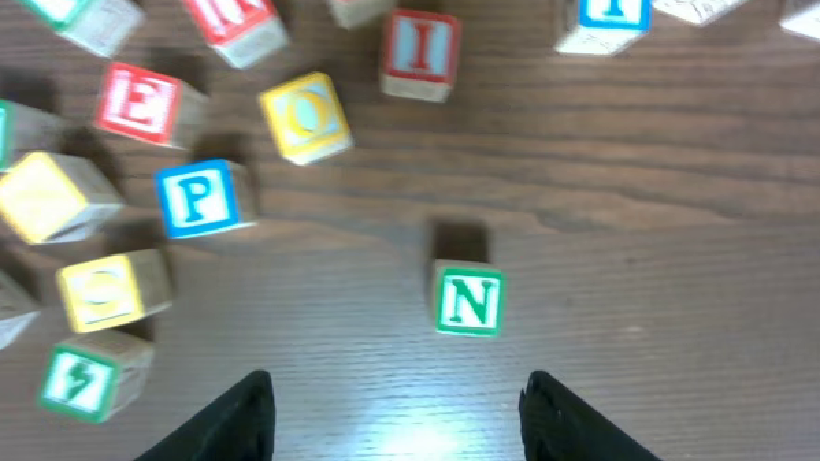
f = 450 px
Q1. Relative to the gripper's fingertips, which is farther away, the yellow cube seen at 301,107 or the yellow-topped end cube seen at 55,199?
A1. The yellow-topped end cube.

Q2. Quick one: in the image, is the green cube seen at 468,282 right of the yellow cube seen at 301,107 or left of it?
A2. Right.

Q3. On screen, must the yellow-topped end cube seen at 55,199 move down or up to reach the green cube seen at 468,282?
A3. Down.

